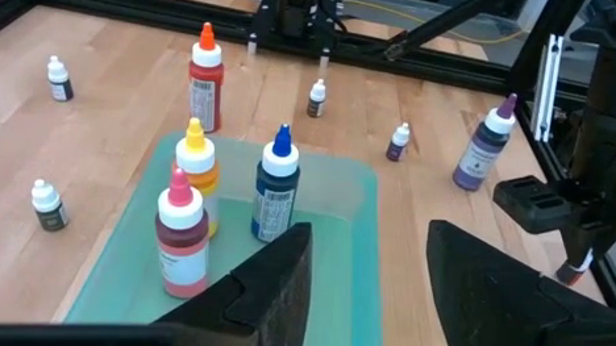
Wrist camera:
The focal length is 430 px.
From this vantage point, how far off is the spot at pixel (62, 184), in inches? Approximately 15.7 in.
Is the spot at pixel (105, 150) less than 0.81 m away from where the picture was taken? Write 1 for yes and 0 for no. 1
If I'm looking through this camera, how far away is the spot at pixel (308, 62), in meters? Approximately 0.637 m.
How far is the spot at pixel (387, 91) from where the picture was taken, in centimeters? Approximately 61.4 cm.
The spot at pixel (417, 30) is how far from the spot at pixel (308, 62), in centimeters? Approximately 16.7 cm.
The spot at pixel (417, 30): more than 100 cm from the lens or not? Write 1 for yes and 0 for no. 0
